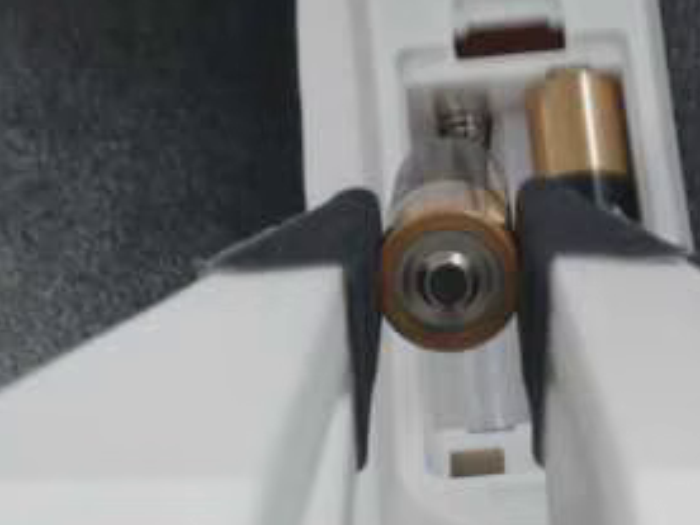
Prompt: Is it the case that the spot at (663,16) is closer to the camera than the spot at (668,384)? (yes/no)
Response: no

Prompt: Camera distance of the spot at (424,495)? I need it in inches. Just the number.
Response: 7.9

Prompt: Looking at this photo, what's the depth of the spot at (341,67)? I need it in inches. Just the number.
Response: 9.9

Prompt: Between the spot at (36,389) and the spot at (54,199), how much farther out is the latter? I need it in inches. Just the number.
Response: 6.6

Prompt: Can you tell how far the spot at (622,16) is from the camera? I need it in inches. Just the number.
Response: 8.8

